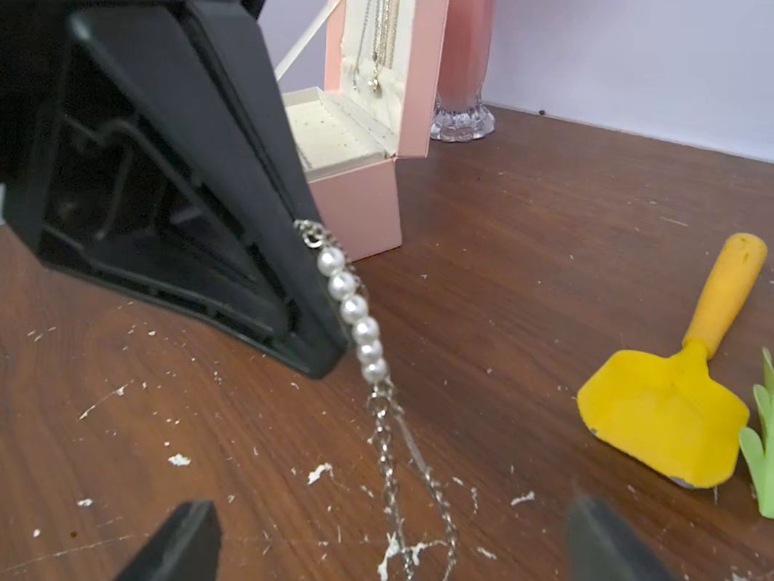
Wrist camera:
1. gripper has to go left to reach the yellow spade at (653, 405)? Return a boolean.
False
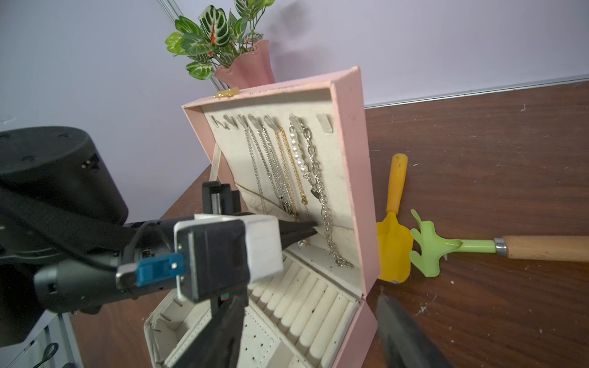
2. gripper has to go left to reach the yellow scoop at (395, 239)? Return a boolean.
False
